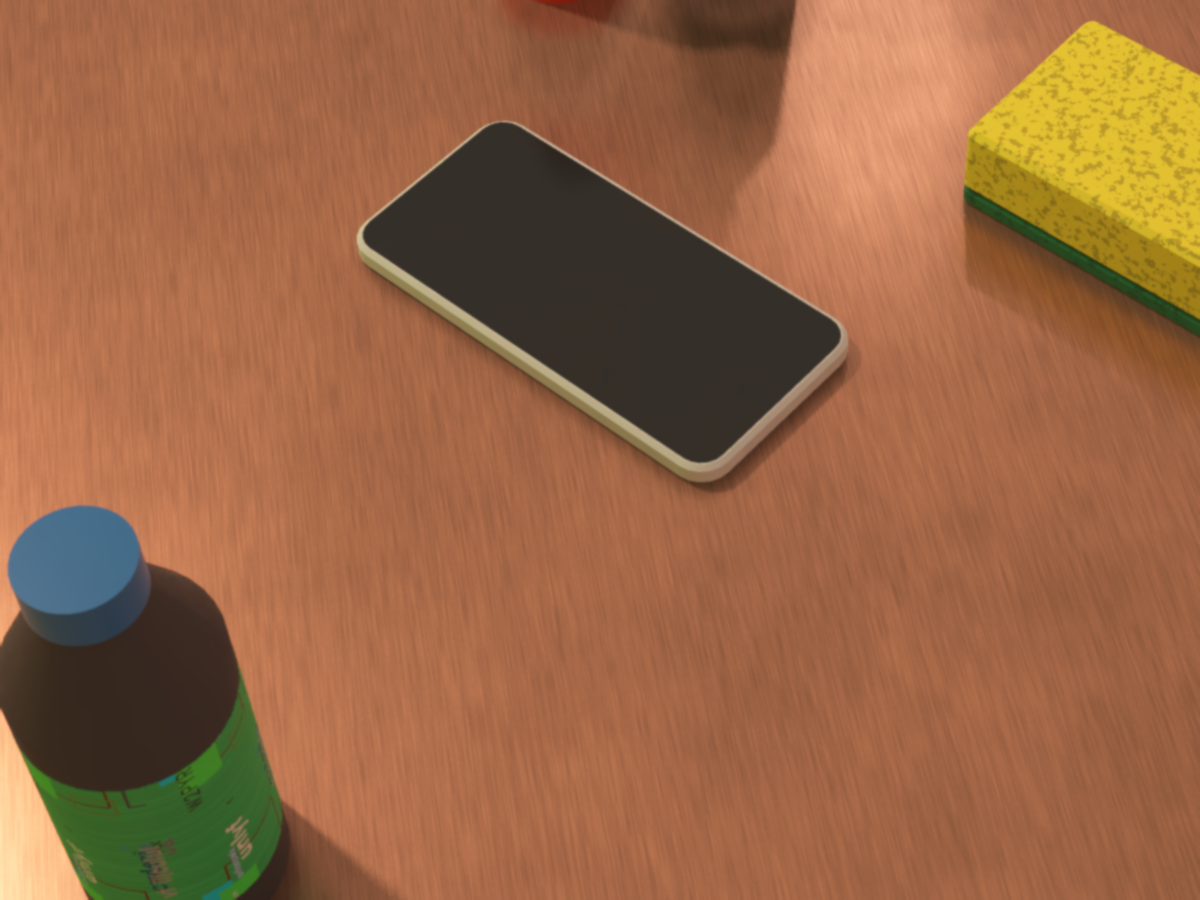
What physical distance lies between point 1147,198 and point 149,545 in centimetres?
31.4

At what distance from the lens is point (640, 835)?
26.89 inches

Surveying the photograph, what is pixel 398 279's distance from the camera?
2.628 ft

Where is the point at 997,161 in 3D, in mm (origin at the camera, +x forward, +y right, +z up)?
(789, 122, 89)

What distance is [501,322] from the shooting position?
2.573 ft

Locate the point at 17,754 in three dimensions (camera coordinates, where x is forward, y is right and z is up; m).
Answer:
(0.709, -0.161, -0.084)

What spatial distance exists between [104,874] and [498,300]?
231 millimetres

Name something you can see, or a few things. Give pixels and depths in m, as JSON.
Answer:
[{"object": "phone", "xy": [604, 299], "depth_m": 0.787}]

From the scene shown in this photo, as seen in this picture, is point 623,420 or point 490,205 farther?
point 490,205

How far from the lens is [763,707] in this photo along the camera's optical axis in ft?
2.313

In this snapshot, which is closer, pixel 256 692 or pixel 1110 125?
pixel 256 692

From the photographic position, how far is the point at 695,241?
800mm

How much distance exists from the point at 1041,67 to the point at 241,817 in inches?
13.87

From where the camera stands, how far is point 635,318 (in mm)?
782

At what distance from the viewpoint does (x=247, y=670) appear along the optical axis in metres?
0.722

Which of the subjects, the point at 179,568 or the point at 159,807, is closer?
the point at 159,807

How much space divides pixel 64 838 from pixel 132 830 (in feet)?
0.096

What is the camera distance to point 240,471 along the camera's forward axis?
76.5cm
